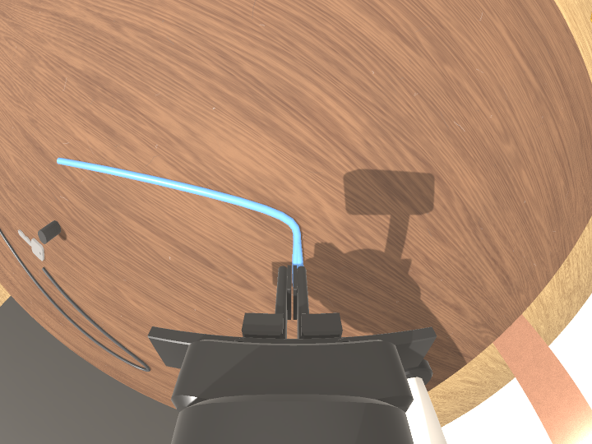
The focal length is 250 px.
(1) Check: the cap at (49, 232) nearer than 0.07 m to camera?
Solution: No
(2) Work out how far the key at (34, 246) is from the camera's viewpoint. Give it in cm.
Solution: Approximately 17.5 cm
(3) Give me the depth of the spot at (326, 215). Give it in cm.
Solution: Approximately 17.7 cm
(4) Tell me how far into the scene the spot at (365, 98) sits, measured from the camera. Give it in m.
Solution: Approximately 0.143 m
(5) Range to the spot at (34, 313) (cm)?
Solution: Approximately 23.3 cm
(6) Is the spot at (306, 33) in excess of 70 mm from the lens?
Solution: Yes
